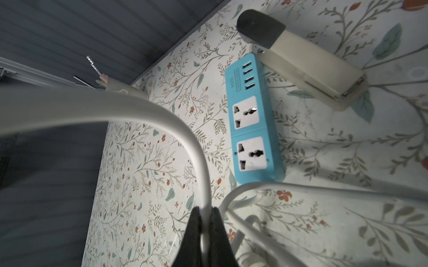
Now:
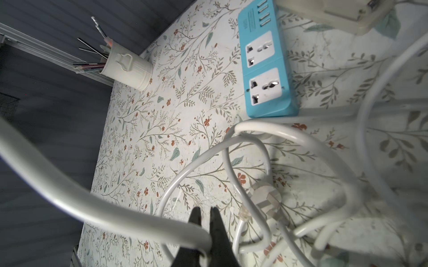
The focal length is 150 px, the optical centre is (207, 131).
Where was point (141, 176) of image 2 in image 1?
[139, 210]
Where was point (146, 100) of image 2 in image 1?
[142, 131]
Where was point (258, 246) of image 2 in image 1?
out of view
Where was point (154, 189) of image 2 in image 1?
[151, 227]
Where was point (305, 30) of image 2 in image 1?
[289, 93]
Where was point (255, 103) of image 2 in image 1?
[243, 169]
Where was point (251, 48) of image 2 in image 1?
[237, 109]
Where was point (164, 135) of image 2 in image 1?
[160, 172]
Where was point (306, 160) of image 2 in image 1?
[292, 230]
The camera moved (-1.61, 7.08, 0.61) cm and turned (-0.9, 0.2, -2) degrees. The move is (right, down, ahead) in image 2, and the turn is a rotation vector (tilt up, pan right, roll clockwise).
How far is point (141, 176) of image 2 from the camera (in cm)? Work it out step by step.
Match in image 1: (139, 210)
Lens distortion: small, but non-square pixels can throw off triangulation
Depth ≈ 37.3 cm
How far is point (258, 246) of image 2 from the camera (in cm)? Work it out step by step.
Match in image 1: out of view, so can't triangulate
Depth ≈ 15.7 cm
